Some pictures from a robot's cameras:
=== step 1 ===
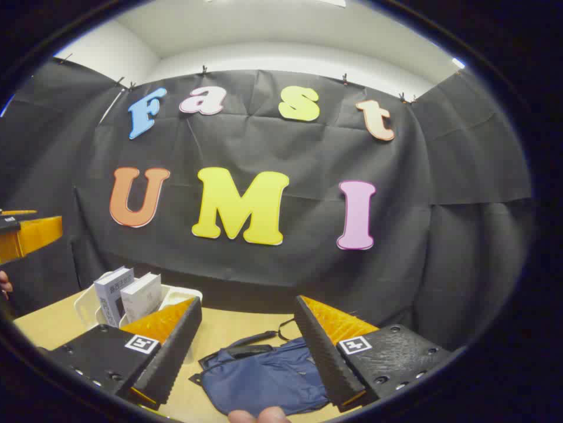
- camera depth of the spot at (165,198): 0.70 metres
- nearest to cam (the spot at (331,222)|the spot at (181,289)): the spot at (181,289)
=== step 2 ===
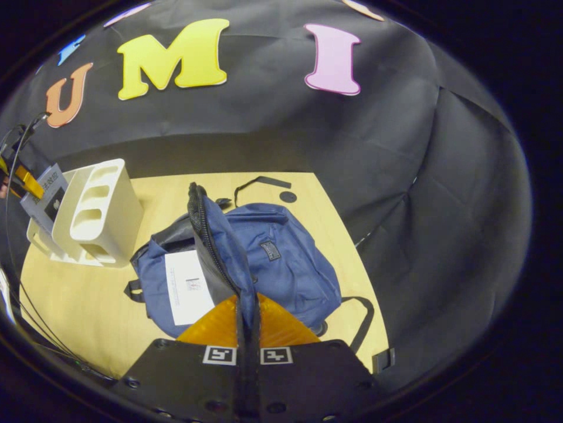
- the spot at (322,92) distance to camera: 0.47 metres
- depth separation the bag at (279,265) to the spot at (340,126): 0.19 metres
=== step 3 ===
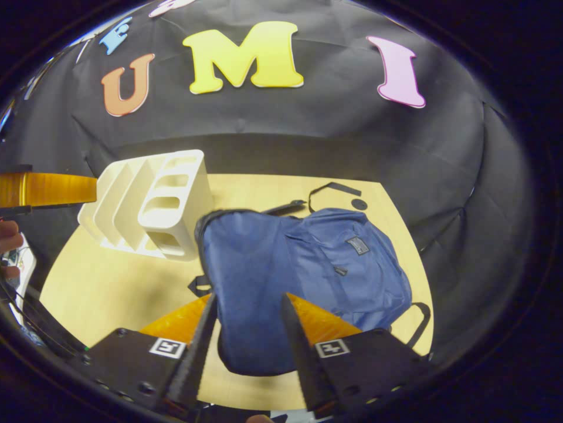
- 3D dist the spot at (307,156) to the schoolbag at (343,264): 0.43 metres
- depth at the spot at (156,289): 0.34 metres
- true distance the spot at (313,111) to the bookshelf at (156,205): 0.52 metres
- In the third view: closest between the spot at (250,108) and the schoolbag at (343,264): the schoolbag at (343,264)
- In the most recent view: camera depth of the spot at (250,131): 0.57 metres
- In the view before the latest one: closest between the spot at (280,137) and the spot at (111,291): the spot at (111,291)
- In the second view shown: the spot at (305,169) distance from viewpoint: 0.72 metres
